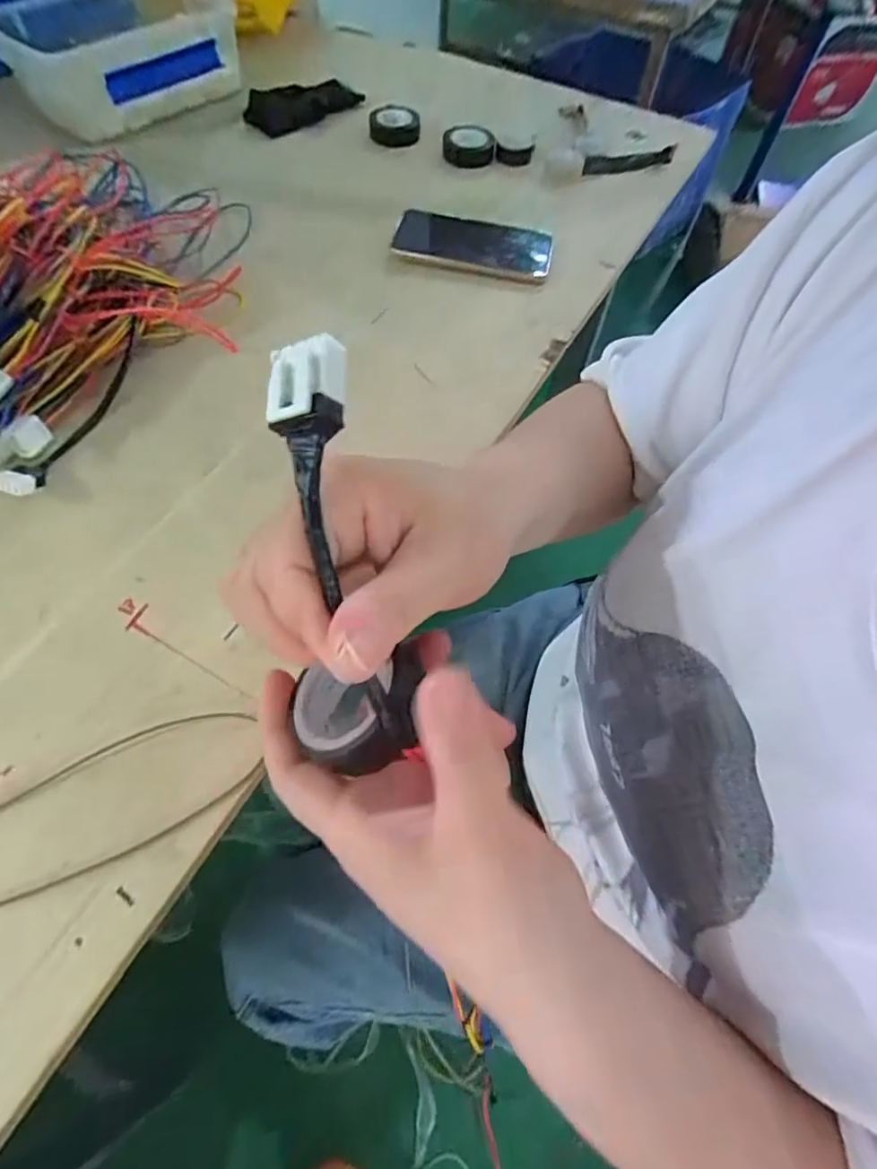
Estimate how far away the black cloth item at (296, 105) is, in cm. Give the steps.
Edge pixels: (243, 116), (364, 100)
Actual size ≈ 16.2 cm
Size in the image = √((364 − 243)² + (116 − 100)²) = 122 px
Focal length ≈ 550 px
Depth = focal length × actual size ÷ size in the image = 550 × 16.2 ÷ 122 = 73.0 cm
